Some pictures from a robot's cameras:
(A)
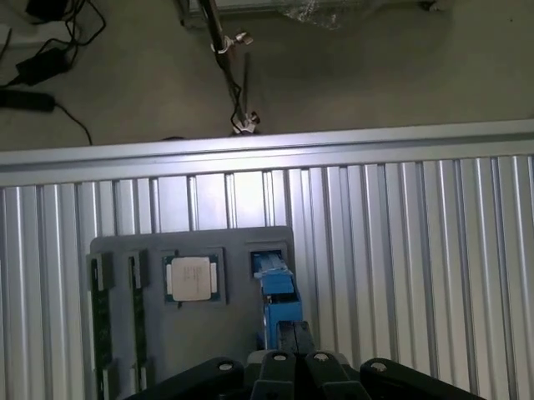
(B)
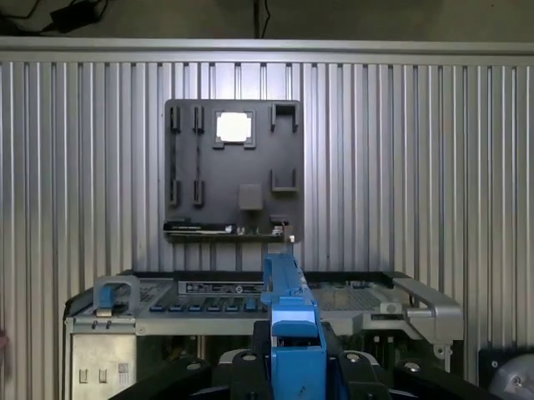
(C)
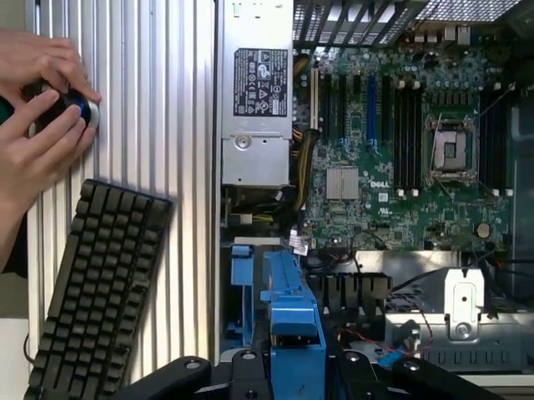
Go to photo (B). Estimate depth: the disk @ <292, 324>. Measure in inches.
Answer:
4.4
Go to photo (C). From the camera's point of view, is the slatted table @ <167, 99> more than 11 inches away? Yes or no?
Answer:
yes
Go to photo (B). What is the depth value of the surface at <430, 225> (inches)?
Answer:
20.0
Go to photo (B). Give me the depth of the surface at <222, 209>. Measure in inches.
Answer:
19.4
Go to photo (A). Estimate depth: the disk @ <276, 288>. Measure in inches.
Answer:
7.0
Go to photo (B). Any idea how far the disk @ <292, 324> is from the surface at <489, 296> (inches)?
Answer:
21.1
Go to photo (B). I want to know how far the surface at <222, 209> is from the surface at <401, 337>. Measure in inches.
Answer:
12.6
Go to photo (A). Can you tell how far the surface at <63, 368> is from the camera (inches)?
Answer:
13.1
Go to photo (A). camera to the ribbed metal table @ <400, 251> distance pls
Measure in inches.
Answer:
13.4
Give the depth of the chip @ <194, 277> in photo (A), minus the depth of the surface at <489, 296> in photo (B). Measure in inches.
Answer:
-7.5
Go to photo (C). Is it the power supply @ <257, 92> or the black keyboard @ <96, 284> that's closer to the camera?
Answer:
power supply
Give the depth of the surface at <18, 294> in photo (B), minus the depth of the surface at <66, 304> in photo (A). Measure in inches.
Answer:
6.2
